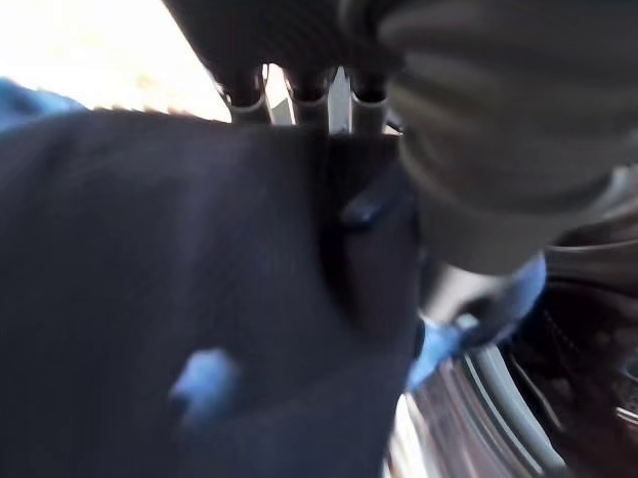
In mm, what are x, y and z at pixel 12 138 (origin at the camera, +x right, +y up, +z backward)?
(-87, 28, -92)

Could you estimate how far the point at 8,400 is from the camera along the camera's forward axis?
0.07 metres

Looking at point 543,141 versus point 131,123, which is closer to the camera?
point 543,141

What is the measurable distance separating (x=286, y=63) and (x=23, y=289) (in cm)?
9.7

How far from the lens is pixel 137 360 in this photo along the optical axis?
8.5 centimetres

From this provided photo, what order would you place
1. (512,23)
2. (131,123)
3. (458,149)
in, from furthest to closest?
(131,123) → (458,149) → (512,23)

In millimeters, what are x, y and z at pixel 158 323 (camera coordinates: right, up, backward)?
(-44, -23, -87)

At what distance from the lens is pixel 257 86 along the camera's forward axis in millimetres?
105

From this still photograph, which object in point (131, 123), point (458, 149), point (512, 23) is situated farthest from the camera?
point (131, 123)

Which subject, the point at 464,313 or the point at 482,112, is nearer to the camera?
the point at 482,112

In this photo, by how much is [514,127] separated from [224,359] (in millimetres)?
84

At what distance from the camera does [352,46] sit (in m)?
0.07

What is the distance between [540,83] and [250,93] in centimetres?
8.6

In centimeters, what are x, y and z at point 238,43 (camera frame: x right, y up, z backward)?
(-1.9, 4.6, -7.9)

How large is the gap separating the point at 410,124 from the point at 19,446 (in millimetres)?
117

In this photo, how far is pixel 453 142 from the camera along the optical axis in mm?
62

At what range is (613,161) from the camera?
5.1 cm

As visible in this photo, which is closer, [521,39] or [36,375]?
[521,39]

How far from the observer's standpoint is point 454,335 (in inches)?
4.19

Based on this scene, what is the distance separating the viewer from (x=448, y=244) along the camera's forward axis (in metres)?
0.09

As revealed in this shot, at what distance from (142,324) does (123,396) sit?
0.73 inches

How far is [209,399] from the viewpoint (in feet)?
0.29

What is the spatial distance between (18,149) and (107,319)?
5.4 centimetres
